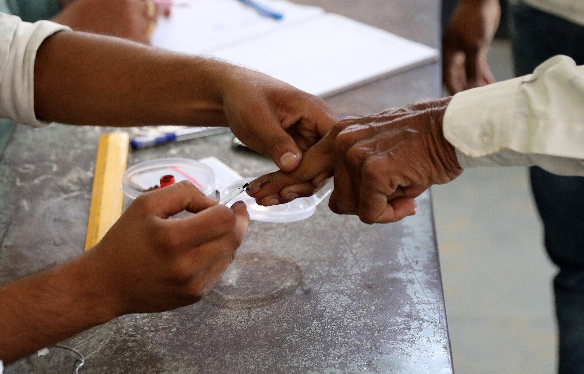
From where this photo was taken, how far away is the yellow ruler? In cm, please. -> 69.7
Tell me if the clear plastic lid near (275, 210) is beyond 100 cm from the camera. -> No.
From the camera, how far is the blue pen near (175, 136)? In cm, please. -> 76.5
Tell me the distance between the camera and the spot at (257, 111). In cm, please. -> 65.0
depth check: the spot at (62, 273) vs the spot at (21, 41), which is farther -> spot at (21, 41)
